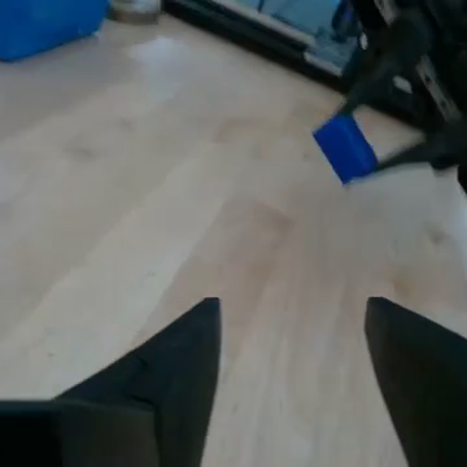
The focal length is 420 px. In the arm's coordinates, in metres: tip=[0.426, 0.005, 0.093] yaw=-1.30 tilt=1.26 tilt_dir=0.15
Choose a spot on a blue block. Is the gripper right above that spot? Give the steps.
Blue block: pixel (345, 147)
Going straight down, the gripper lands at: (199, 460)
Offset right in the picture ~ 0.046 m
Offset up in the picture ~ 0.138 m
Picture right, in the arm's axes = (cos(yaw), sin(yaw)) = (cos(-1.30), sin(-1.30)) = (0.267, -0.964)
Picture up, in the arm's axes = (-sin(yaw), cos(yaw)) = (0.964, 0.267)
Move = offset right * picture right + offset up * picture up = 0.046 * (0.267, -0.964) + 0.138 * (0.964, 0.267) = (0.145, -0.007) m
Goal = tip + move = (0.426, 0.005) + (0.145, -0.007) = (0.571, -0.002) m
Distance to move = sqrt(0.145**2 + (-0.007)**2) = 0.145 m
Lined up (within 0.02 m)? 0.145 >= 0.02, so no
